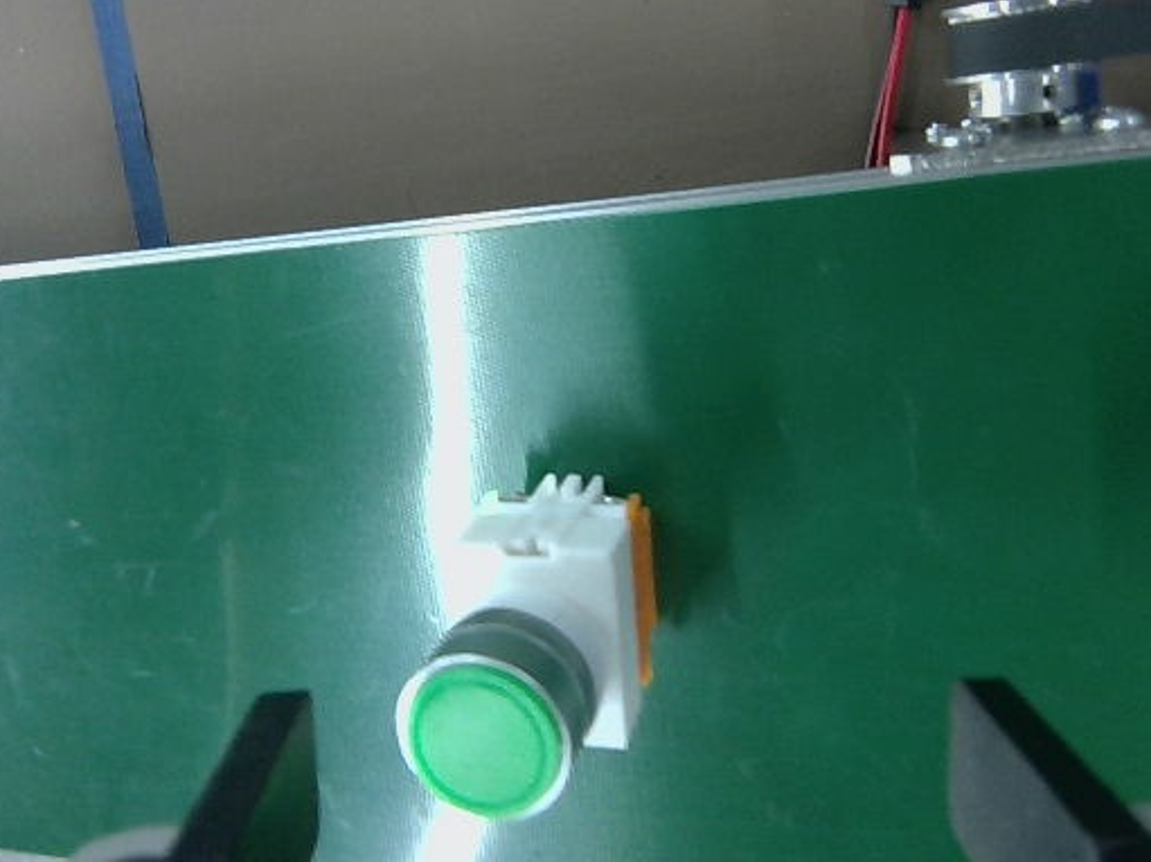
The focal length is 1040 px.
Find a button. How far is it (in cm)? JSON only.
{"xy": [532, 671], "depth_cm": 17.2}
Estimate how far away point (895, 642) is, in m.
0.195
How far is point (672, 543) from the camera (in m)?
0.203
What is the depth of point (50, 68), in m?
0.300
